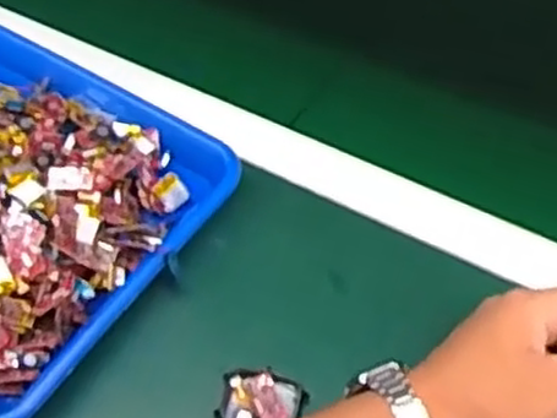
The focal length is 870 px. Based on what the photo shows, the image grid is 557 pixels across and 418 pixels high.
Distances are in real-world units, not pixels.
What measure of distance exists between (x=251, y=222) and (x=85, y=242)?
0.356 ft

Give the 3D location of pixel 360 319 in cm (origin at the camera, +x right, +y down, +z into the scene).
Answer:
(4.9, 6.8, 55.8)

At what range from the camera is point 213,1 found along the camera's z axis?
5.155 feet

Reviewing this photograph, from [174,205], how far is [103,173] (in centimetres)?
5.3

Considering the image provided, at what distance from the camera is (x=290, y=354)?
0.552m

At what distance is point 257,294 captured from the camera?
55.9cm

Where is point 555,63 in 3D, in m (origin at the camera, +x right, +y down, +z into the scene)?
(0.417, -0.225, 1.366)

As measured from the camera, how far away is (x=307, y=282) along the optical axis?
22.18 inches

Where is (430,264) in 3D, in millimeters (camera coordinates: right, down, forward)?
(92, 33, 556)

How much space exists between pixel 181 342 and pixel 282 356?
0.206 feet

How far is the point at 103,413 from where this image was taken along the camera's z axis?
516mm

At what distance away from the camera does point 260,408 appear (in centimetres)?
49.4

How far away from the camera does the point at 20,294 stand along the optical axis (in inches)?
19.77

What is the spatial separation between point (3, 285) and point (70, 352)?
0.057 m

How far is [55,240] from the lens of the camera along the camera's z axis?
1.739 ft

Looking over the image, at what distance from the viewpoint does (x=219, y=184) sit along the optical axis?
0.569 meters
